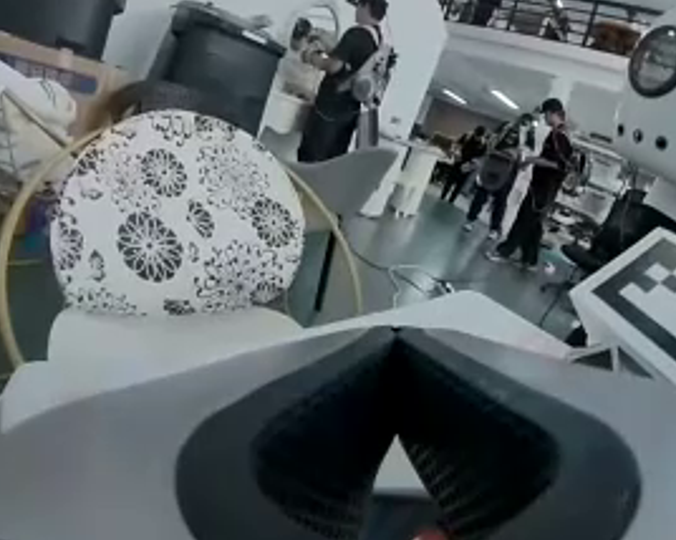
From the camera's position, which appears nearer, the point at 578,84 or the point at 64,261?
the point at 64,261

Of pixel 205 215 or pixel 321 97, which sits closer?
pixel 205 215

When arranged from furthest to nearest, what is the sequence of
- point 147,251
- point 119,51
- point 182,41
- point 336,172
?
1. point 119,51
2. point 182,41
3. point 336,172
4. point 147,251

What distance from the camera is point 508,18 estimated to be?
16.100 feet

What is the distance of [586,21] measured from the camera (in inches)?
168.10

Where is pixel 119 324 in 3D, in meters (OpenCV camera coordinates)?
(-0.290, 0.084, 0.506)

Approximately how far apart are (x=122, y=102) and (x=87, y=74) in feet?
0.527

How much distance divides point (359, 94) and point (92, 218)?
2025mm

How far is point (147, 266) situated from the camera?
0.523 metres

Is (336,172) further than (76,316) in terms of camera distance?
Yes

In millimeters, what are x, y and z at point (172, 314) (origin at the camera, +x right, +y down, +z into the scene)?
(-243, 72, 574)

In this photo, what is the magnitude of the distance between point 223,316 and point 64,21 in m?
1.299

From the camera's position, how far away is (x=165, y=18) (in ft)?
5.839

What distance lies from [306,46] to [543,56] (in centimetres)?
399.5

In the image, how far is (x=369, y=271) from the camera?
243.2 centimetres

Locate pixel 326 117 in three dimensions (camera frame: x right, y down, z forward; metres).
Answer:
(-0.089, -0.975, 2.336)

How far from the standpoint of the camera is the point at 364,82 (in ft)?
6.933

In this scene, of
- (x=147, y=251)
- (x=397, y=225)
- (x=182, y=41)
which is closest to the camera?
(x=147, y=251)

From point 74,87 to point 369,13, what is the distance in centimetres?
181.7

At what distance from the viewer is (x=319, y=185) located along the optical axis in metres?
1.192

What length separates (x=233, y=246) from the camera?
61.2cm

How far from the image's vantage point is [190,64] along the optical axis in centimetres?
149.2

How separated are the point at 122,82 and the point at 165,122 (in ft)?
3.110
